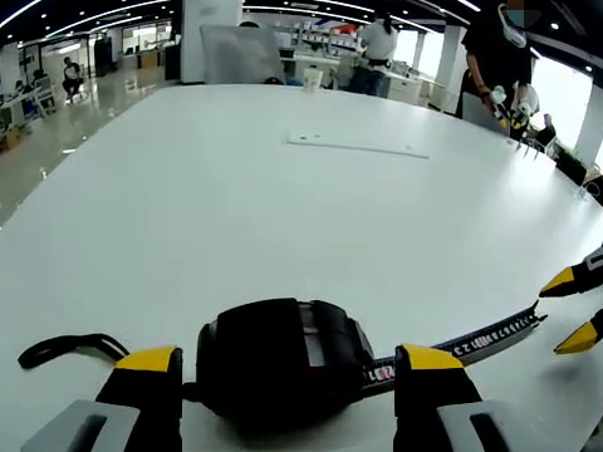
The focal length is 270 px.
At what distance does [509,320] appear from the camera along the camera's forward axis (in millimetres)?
192

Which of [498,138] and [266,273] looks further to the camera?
[498,138]

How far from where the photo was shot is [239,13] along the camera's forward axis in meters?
3.42

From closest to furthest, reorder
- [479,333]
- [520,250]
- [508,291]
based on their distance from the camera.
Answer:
1. [479,333]
2. [508,291]
3. [520,250]

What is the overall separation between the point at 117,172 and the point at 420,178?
519 millimetres

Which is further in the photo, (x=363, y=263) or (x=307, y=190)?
(x=307, y=190)

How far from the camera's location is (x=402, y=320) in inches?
8.19

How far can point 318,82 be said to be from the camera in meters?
0.89

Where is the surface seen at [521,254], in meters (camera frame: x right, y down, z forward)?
(0.338, 0.043, 0.301)

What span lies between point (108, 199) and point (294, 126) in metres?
0.41

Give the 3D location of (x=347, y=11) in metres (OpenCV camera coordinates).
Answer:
(1.163, -5.344, 4.954)

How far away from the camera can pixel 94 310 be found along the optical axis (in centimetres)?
17.3

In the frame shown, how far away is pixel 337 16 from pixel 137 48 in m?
4.79

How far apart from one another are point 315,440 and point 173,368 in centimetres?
11.1

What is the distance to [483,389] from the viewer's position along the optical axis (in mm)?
152

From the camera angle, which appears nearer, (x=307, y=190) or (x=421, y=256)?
(x=421, y=256)

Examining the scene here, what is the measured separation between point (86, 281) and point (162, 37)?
6.23 meters

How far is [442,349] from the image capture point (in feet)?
0.58

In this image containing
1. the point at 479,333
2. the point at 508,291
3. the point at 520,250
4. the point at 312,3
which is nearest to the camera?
the point at 479,333

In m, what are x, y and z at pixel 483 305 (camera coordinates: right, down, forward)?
(0.192, 0.084, 0.223)

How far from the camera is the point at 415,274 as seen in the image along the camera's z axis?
0.25 meters

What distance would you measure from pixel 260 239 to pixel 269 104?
57.5 cm

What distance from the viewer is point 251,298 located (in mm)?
214
